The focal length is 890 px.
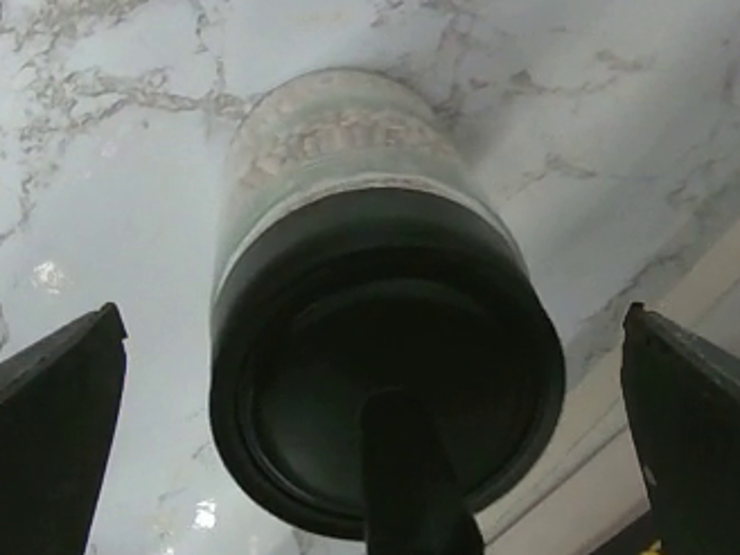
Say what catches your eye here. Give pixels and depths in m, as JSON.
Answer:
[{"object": "black-lidded jar", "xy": [353, 152], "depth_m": 0.178}]

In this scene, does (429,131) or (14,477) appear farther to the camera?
(429,131)

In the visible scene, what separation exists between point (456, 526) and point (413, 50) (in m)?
0.149

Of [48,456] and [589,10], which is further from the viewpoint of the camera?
[589,10]

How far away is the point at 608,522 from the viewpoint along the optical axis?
0.204 metres

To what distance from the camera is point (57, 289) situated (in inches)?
10.03

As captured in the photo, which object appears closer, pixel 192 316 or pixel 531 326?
pixel 531 326

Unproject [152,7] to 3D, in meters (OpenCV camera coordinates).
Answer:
(-0.056, -0.069, 0.221)

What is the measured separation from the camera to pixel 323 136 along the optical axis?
0.622 ft

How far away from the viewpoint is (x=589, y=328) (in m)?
0.282

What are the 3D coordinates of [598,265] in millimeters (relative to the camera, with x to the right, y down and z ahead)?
(71, -4, 271)

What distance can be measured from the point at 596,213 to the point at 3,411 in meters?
0.196

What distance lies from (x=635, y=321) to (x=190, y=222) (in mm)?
144

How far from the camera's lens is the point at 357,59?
23.3 centimetres

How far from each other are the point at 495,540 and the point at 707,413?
127 millimetres

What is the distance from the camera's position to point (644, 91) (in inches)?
9.72

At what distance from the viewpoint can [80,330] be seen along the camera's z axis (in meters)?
0.136

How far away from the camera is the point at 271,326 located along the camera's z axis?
0.141 m
